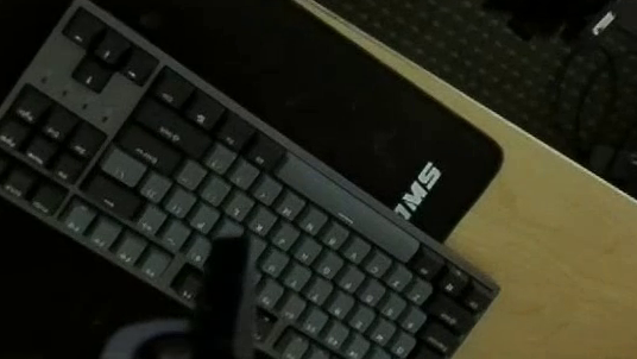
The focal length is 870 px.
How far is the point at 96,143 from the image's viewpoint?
558mm

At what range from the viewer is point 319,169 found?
1.923 feet

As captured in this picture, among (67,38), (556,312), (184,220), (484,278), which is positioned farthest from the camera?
(556,312)

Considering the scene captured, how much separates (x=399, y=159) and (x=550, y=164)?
0.371 feet

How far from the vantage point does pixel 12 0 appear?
0.544m

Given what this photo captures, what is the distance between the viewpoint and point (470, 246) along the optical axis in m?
0.641

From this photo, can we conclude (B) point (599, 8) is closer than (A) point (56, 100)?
No

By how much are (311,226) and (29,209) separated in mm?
184

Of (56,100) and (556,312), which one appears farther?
(556,312)

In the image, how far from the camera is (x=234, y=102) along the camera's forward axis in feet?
1.877

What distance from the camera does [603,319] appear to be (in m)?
0.675

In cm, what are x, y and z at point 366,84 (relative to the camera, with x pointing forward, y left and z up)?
(59.2, -3.3, 6.4)

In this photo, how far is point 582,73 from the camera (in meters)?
1.463

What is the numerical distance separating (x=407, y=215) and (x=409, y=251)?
1.19 inches

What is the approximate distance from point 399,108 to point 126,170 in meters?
0.188

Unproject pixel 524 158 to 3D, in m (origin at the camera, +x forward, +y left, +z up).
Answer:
(0.625, -0.149, 0.015)

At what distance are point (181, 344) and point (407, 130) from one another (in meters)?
0.498

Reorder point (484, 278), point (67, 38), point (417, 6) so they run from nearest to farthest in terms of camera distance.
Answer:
1. point (67, 38)
2. point (484, 278)
3. point (417, 6)

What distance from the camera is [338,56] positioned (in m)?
0.584

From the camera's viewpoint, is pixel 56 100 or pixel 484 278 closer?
pixel 56 100

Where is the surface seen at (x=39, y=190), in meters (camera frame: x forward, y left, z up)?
(0.559, 0.177, -0.007)

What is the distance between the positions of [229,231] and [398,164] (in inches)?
4.99

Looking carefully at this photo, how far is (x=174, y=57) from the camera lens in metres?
0.571
